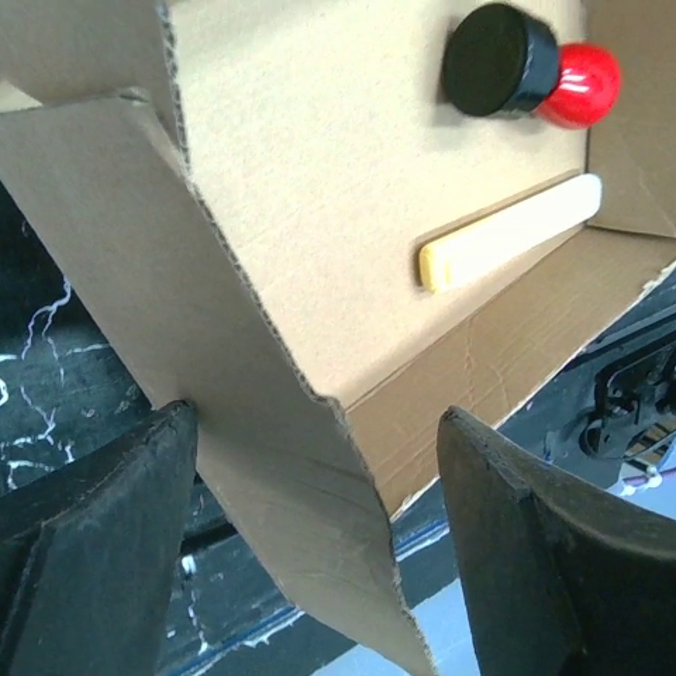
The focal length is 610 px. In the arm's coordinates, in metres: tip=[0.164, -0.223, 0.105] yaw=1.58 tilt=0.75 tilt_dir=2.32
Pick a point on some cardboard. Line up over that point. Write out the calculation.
Cardboard: at (237, 165)
Where the gripper would land: (172, 312)
Error right in the picture ≈ 0.020 m
Error up in the picture ≈ 0.051 m
Picture right, in the arm's axes = (cos(yaw), sin(yaw)) = (cos(1.58), sin(1.58)) = (-0.009, 1.000)
Picture up, in the arm's axes = (-sin(yaw), cos(yaw)) = (-1.000, -0.009)
Move = error right * picture right + error up * picture up = 0.020 * (-0.009, 1.000) + 0.051 * (-1.000, -0.009) = (-0.051, 0.020) m
New position = tip + move = (0.164, -0.223) + (-0.051, 0.020) = (0.113, -0.203) m
Length of the move = sqrt((-0.051)^2 + 0.020^2) = 0.055 m
Lined up to begin with (within 0.02 m)? 0.055 >= 0.02, so no
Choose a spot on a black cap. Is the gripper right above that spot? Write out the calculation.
Black cap: at (503, 45)
Where the gripper would land: (172, 312)
Error right in the picture ≈ 0.120 m
Error up in the picture ≈ 0.089 m
Picture right, in the arm's axes = (cos(yaw), sin(yaw)) = (cos(1.58), sin(1.58)) = (-0.009, 1.000)
Picture up, in the arm's axes = (-sin(yaw), cos(yaw)) = (-1.000, -0.009)
Move = error right * picture right + error up * picture up = 0.120 * (-0.009, 1.000) + 0.089 * (-1.000, -0.009) = (-0.090, 0.119) m
New position = tip + move = (0.164, -0.223) + (-0.090, 0.119) = (0.074, -0.104) m
Length of the move = sqrt((-0.090)^2 + 0.119^2) = 0.149 m
Lined up (within 0.02 m)? 0.149 >= 0.02, so no
